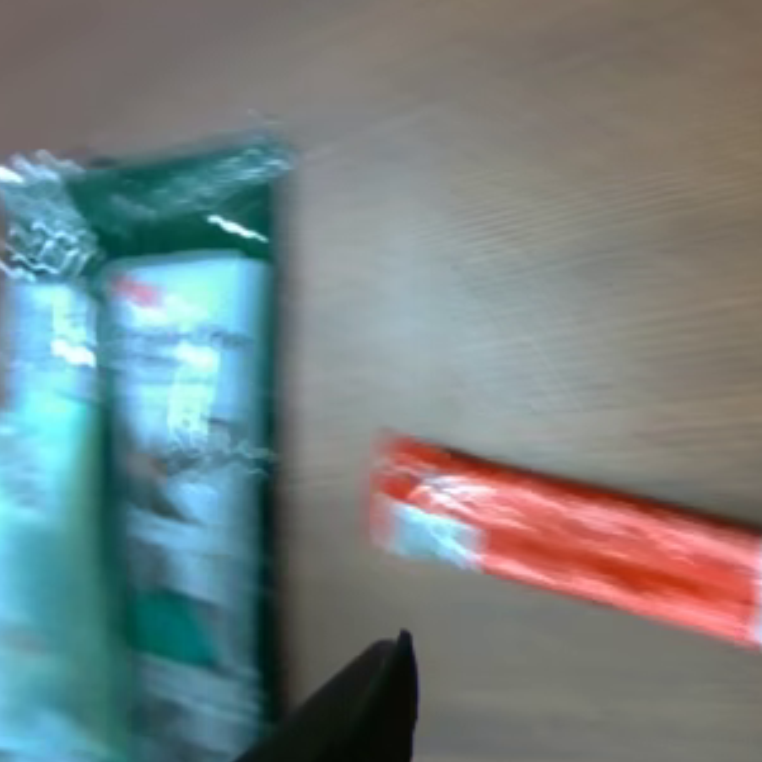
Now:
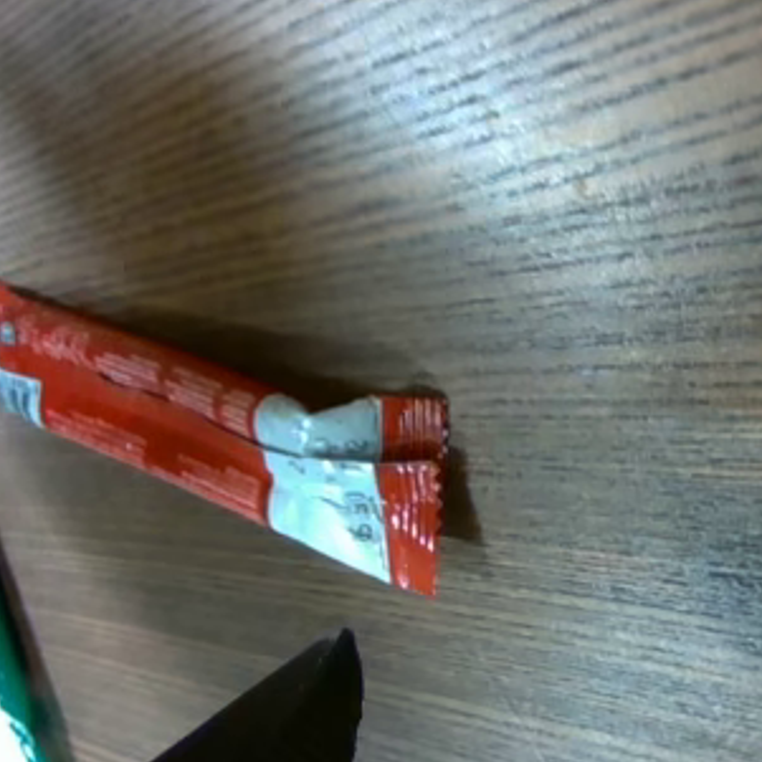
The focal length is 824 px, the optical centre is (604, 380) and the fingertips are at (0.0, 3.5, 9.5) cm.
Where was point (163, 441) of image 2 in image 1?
[635, 579]
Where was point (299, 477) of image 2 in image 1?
out of view
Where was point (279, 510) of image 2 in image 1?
out of view
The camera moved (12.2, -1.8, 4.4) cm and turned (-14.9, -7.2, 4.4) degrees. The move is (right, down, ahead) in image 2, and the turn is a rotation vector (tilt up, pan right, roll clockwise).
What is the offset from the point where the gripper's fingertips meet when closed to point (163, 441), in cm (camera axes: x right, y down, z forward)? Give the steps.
In image 1: (635, 579)
Lens distortion: small
Without the rotation = (635, 579) rotated by (14.9, 7.2, -4.4) degrees = (745, 355)
Parallax in x = 745 - 163 = 582 px
Pixels from centre = 745 - 604 = 141 px
Depth = (focal length * move right - pixels from centre * move ahead) / parallax = (824 * 12.2 - 141 * 4.4) / 582 = (10052.8 - 620.4) / 582 = 9432.4 / 582 = 16.2 cm
Right of the camera = (x - centre x) * depth / focal length = (163 - 604) * 16.2 / 824 = -8.7 cm
Down from the camera = (y - centre y) * depth / focal length = (441 - 380) * 16.2 / 824 = 1.2 cm
From the fingertips = (right, down, depth) - fingertips = (-8.7, 1.2, 16.2) - (0.0, 3.5, 9.5) = (-8.7, -2.3, 6.7) cm
Between the fingers? no
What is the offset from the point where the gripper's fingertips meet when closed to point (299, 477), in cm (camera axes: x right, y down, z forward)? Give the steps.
In image 1: out of view, so can't triangulate
Estimated depth ~ 13.7 cm
Right of the camera = (x - centre x) * depth / focal length = (299 - 604) * 13.7 / 824 = -5.1 cm
Down from the camera = (y - centre y) * depth / focal length = (477 - 380) * 13.7 / 824 = 1.6 cm
From the fingertips = (right, down, depth) - fingertips = (-5.1, 1.6, 13.7) - (0.0, 3.5, 9.5) = (-5.1, -1.9, 4.2) cm
Between the fingers? no
